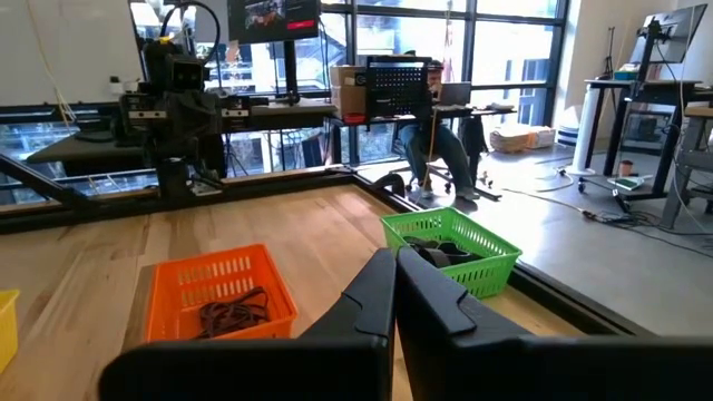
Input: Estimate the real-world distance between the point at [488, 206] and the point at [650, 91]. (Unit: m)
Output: Around 1.57 metres.
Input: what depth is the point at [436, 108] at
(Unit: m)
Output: Around 2.93 metres.
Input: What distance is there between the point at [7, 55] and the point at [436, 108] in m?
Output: Around 2.68 metres.
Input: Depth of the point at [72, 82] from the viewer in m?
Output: Around 2.05 metres.
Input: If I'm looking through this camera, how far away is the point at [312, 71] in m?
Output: Around 3.37 metres.
